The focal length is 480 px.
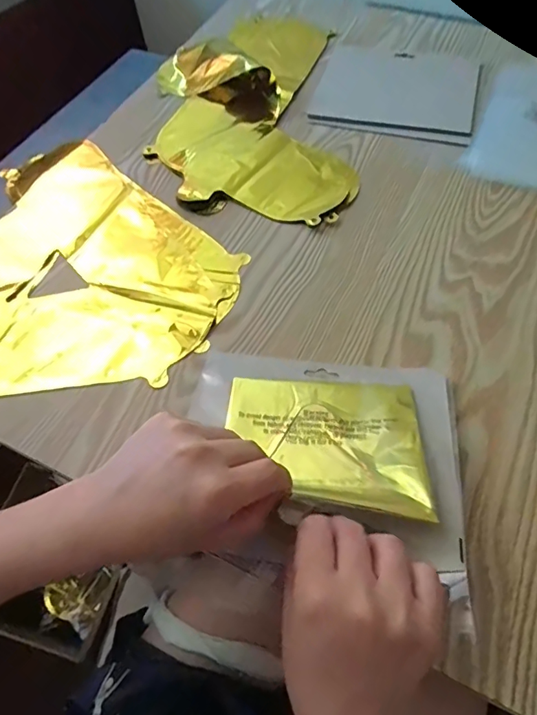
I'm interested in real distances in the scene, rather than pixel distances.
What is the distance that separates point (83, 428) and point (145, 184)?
1.013 feet

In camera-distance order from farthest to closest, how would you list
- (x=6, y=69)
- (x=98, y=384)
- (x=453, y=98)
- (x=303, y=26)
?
(x=6, y=69) → (x=303, y=26) → (x=453, y=98) → (x=98, y=384)

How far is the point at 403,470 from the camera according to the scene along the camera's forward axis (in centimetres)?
30.1

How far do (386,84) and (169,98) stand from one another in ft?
0.957

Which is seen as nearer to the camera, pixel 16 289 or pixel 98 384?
pixel 98 384

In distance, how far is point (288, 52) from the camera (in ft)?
2.209

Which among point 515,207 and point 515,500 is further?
point 515,207

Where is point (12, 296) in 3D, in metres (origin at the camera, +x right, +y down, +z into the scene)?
(-0.248, -0.059, 0.461)

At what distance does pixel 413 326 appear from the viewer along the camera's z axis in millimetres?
414

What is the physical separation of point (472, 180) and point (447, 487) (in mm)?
368

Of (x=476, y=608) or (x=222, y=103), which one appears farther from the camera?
(x=222, y=103)

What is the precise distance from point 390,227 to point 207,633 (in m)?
0.419

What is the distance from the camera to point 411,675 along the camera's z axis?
0.740 ft

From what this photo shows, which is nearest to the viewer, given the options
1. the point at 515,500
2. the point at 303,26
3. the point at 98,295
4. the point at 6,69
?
the point at 515,500

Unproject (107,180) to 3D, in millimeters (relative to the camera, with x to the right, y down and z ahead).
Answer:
(-187, -206, 551)

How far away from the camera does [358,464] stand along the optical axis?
0.315 meters

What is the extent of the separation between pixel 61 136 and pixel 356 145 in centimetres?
41.1

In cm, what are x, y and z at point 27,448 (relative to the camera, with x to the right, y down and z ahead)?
(-18.8, 7.1, 37.0)

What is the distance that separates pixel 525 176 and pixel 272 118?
0.306m

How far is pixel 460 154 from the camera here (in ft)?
1.784

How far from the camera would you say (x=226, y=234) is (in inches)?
19.37

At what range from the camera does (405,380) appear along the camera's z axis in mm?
376

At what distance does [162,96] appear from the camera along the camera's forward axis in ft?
2.108
